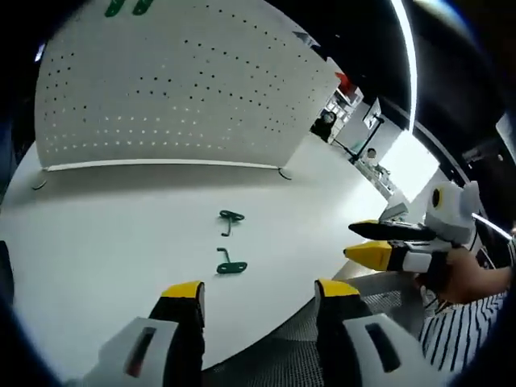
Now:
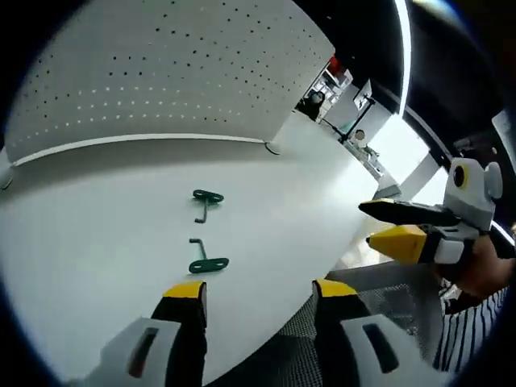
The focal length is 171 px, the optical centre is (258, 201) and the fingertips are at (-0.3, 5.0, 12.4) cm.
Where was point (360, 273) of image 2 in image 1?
[357, 281]
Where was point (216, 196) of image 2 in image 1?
[238, 215]
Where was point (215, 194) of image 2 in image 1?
[237, 214]
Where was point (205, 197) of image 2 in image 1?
[229, 216]
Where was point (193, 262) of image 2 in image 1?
[220, 264]
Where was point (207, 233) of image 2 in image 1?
[231, 244]
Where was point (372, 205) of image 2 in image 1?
[358, 225]
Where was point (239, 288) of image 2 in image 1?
[254, 287]
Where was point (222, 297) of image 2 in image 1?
[241, 293]
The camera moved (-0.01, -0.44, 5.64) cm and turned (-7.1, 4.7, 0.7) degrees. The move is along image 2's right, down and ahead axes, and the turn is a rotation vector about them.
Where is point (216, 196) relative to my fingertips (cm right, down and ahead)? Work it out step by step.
Same point in image 1: (238, 215)
Lens distortion: small
Without the rotation = (238, 215) rotated by (7.1, -4.7, -0.7) degrees = (224, 194)
Disparity in x = 224 - 216 = 8 px, too small to triangulate
Depth by eye ≈ 23.1 cm
Right of the camera ≈ -5.9 cm
Down from the camera ≈ -0.8 cm
From the fingertips = (right, down, depth) - fingertips = (-5.9, -0.8, 23.1) - (-0.3, 5.0, 12.4) = (-5.6, -5.8, 10.7) cm
Between the fingers? no
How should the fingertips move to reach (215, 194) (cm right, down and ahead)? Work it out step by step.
Same point in image 1: (237, 214)
Lens distortion: small
Without the rotation = (237, 214) rotated by (7.1, -4.7, -0.7) degrees = (223, 193)
Disparity in x = 223 - 215 = 8 px, too small to triangulate
Depth by eye ≈ 22.9 cm
Right of the camera ≈ -5.9 cm
Down from the camera ≈ -1.0 cm
From the fingertips = (right, down, depth) - fingertips = (-5.9, -1.0, 22.9) - (-0.3, 5.0, 12.4) = (-5.6, -6.0, 10.5) cm
Between the fingers? no
